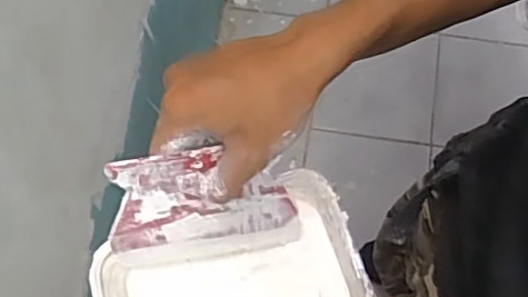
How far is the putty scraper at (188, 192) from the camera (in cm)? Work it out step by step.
Opposite edges: (109, 235), (296, 208)
Real size ≈ 12.0 cm
Apparent size = √((296 − 109)² + (235 − 208)²) = 189 px
Focal length ≈ 620 px
Depth = focal length × real size / apparent size = 620 × 12.0 / 189 = 39.4 cm
